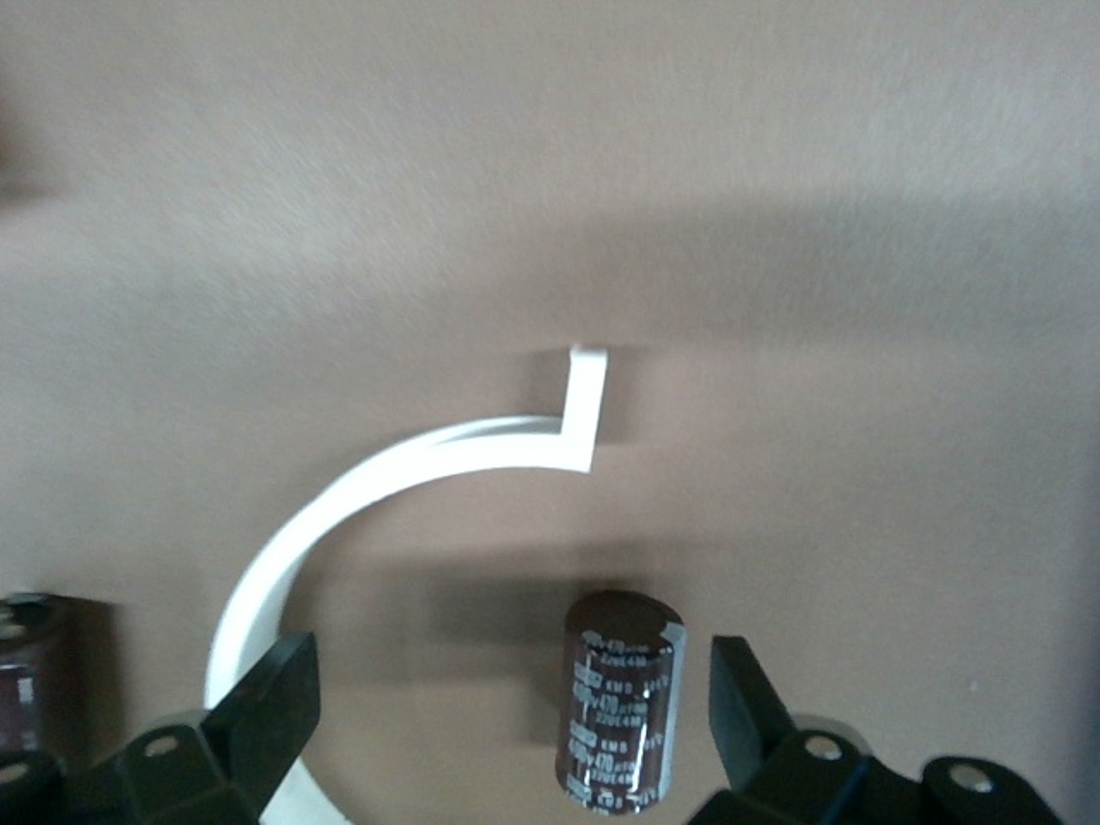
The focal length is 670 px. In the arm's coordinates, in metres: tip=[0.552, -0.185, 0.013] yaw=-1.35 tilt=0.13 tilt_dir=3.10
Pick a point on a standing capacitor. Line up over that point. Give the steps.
Standing capacitor: at (623, 714)
Going straight down, the gripper lands at: (520, 631)
Error right in the image ≈ 0.027 m
Error up in the image ≈ -0.005 m
Image right, in the arm's axes = (cos(yaw), sin(yaw)) = (cos(-1.35), sin(-1.35)) = (0.219, -0.976)
Image up, in the arm's axes = (-sin(yaw), cos(yaw)) = (0.976, 0.219)
Move = error right × image right + error up × image up = 0.027 × (0.219, -0.976) + (-0.005) × (0.976, 0.219) = (0.001, -0.027) m
Goal = tip + move = (0.552, -0.185) + (0.001, -0.027) = (0.553, -0.212) m
Length of the move = √(0.001² + (-0.027)²) = 0.027 m
Lined up before the move (within 0.02 m)? 0.027 ≥ 0.02, so no
